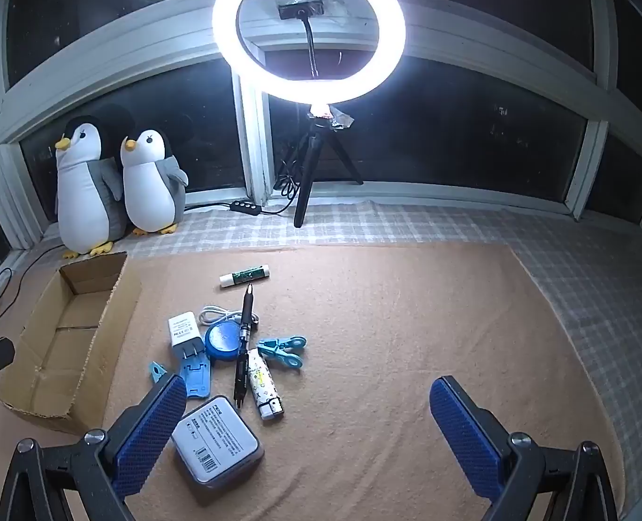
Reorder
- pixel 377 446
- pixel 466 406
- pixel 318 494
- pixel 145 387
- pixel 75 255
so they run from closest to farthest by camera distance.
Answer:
pixel 466 406 → pixel 318 494 → pixel 377 446 → pixel 145 387 → pixel 75 255

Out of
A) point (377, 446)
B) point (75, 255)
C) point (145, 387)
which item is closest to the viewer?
point (377, 446)

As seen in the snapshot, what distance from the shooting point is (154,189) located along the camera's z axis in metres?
0.46

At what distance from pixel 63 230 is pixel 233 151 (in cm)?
41.2

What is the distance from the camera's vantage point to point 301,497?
0.605 feet

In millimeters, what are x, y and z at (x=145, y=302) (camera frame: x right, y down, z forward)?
(-257, 56, 365)

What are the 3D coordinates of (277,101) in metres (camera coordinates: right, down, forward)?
(-0.077, -0.302, 0.483)

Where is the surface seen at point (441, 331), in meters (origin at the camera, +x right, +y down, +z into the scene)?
(0.149, 0.084, 0.328)

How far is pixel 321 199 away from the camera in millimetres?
600

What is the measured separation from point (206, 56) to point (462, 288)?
0.58 meters

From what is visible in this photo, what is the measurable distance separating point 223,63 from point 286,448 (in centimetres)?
61.0

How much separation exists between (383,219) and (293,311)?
0.28 meters

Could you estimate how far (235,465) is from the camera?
189mm

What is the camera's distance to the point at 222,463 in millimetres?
187

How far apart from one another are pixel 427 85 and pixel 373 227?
329 mm

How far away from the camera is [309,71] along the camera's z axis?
0.41 metres

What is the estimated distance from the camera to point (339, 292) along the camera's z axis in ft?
1.25

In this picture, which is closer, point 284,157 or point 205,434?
point 205,434

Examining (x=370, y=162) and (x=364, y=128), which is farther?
(x=370, y=162)

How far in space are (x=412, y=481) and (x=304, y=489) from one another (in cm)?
9.7

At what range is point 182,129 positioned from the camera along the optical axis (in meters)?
0.51

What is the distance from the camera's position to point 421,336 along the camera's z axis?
12.79 inches

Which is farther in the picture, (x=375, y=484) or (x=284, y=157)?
(x=284, y=157)
